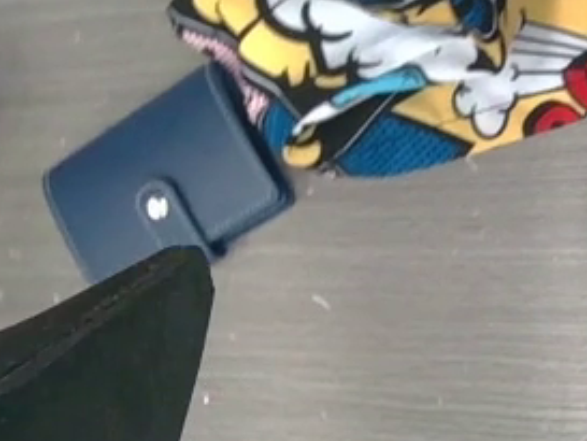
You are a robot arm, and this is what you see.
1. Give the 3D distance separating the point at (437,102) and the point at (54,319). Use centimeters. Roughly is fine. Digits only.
30
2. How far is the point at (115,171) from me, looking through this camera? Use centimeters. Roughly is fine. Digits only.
46
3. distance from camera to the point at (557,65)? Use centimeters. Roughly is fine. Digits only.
38
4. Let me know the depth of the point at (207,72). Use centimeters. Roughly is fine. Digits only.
44
